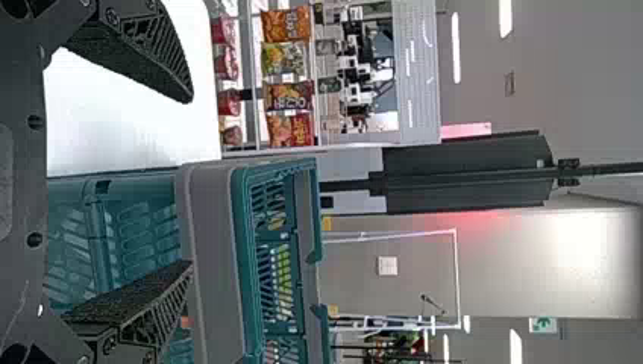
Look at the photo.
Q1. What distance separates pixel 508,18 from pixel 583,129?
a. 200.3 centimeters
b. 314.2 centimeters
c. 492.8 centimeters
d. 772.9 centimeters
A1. a

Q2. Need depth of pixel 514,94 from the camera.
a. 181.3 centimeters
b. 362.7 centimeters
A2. b

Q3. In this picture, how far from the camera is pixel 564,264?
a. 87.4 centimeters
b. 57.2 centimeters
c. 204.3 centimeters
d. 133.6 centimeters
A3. c

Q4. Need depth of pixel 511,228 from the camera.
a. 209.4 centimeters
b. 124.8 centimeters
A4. a

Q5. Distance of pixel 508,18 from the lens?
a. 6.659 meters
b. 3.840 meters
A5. b

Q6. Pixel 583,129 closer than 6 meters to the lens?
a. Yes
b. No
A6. a

